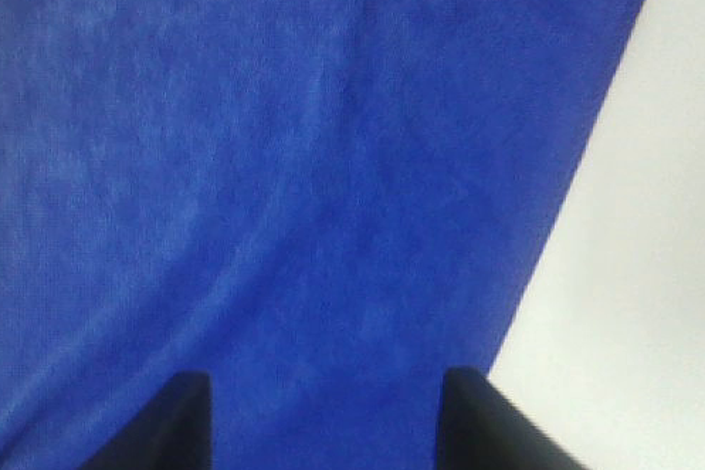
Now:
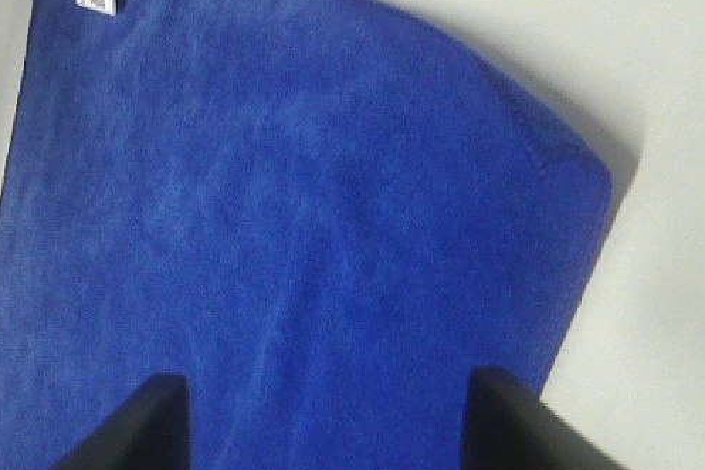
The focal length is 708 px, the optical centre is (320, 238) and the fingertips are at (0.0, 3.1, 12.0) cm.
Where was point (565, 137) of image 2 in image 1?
out of view
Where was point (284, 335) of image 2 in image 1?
[345, 55]
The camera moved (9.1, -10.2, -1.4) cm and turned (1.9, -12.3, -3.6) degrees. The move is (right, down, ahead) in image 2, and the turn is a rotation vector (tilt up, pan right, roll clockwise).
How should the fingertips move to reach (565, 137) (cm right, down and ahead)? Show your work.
Match in image 1: out of view, so can't triangulate
Estimated depth ≈ 23.2 cm
Right of the camera = (x - centre x) * depth / focal length = (565 - 320) * 23.2 / 708 = 8.0 cm
Down from the camera = (y - centre y) * depth / focal length = (137 - 238) * 23.2 / 708 = -3.3 cm
From the fingertips = (right, down, depth) - fingertips = (8.0, -3.3, 23.2) - (0.0, 3.1, 12.0) = (8.0, -6.4, 11.2) cm
Between the fingers? no
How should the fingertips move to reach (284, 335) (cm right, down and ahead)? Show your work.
Match in image 1: (345, 55)
Lens distortion: small
Without the rotation = (345, 55) rotated by (-1.9, 12.3, 3.6) degrees = (511, 81)
Parallax in y = 81 - 335 = -254 px
Pixels from centre = 81 - 238 = -157 px
Depth = (focal length * move down - pixels from centre * move ahead) / parallax = (708 * (-10.2) - (-157) * (-1.4)) / (-254) = (-7221.6 - 219.8) / (-254) = -7441.4 / (-254) = 29.3 cm
Right of the camera = (x - centre x) * depth / focal length = (284 - 320) * 29.3 / 708 = -1.5 cm
Down from the camera = (y - centre y) * depth / focal length = (335 - 238) * 29.3 / 708 = 4.0 cm
From the fingertips = (right, down, depth) - fingertips = (-1.5, 4.0, 29.3) - (0.0, 3.1, 12.0) = (-1.5, 0.9, 17.3) cm
Between the fingers? no
